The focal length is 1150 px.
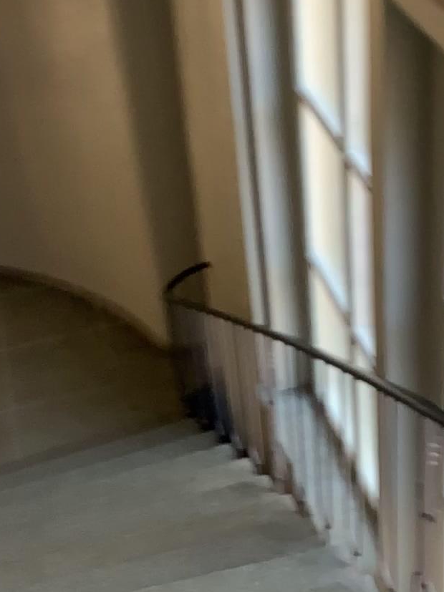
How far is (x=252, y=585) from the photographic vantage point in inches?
163

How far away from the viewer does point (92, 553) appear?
4.72 metres

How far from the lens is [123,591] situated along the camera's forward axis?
4.25 metres

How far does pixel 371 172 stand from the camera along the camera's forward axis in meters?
3.50

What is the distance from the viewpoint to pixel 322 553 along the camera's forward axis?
4328 millimetres
